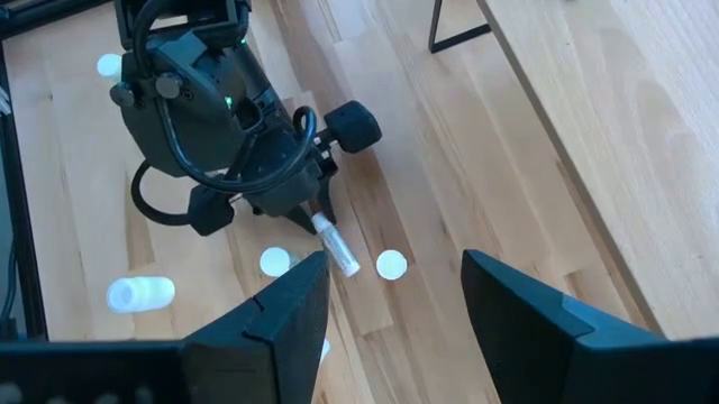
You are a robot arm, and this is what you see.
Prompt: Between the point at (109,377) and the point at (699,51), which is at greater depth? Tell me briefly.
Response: the point at (699,51)

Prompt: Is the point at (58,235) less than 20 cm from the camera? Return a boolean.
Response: False

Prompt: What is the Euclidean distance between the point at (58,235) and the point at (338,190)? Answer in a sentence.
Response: My estimate is 32.4 cm.

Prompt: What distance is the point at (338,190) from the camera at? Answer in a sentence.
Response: The camera is 40.3 cm from the point at (338,190).

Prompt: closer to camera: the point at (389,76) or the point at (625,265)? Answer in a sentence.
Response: The nearer one is the point at (625,265).

